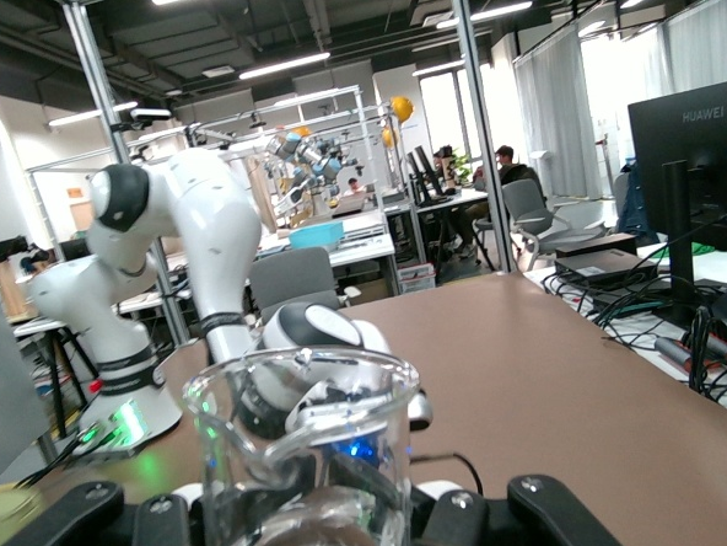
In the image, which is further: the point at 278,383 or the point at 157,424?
the point at 157,424

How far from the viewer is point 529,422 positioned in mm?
752

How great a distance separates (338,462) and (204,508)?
32 mm

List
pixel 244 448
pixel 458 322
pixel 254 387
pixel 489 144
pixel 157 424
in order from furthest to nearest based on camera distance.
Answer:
pixel 489 144, pixel 458 322, pixel 157 424, pixel 254 387, pixel 244 448

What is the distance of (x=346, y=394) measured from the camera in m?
0.125

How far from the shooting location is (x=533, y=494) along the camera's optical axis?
0.329 feet

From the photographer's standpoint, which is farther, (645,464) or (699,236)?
(699,236)

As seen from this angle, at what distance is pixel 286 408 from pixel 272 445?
0.89 inches

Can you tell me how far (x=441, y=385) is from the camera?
93.7 cm

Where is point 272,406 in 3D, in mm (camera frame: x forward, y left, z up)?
(120, 23, -34)

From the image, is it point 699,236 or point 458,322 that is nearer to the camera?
point 699,236

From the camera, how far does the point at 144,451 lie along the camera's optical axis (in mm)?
939

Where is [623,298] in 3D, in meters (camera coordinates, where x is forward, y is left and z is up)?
(1.089, -0.595, -0.058)

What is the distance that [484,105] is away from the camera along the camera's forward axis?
148.0 cm

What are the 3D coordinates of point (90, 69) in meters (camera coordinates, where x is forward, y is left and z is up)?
(1.467, 0.853, 0.634)

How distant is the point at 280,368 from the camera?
12.6 cm

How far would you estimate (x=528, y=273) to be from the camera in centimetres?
156.8

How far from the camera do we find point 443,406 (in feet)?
2.826

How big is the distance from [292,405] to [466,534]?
0.167 feet

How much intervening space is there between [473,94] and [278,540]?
1.549m

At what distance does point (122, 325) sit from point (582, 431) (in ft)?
2.787

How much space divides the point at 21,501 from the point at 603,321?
106.2 cm

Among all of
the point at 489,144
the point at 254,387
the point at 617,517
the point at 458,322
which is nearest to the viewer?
the point at 254,387
